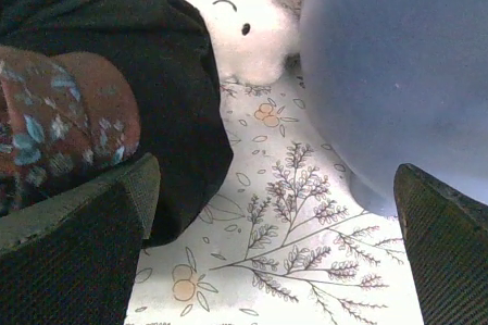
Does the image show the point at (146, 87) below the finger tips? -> no
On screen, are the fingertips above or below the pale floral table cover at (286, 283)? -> above
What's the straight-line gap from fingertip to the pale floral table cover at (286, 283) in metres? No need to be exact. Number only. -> 0.11
